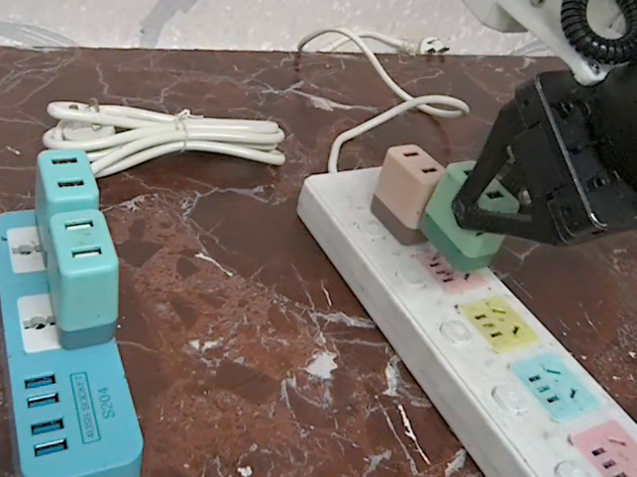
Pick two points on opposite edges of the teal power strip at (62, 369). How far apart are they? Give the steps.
Real span ~ 4.9 cm
Endpoints: (7, 374), (120, 364)
Span in pixels = sqrt((120 - 7)**2 + (374 - 364)**2) = 113 px
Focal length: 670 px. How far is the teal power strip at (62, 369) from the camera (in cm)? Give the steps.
Distance from the camera = focal length * real span / span in pixels = 670 * 4.9 / 113 = 29.1 cm
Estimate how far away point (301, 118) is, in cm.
59.4
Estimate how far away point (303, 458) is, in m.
0.323
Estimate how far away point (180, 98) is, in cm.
58.1
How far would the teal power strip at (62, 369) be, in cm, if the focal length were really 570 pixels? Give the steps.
Distance from the camera = focal length * real span / span in pixels = 570 * 4.9 / 113 = 24.7 cm
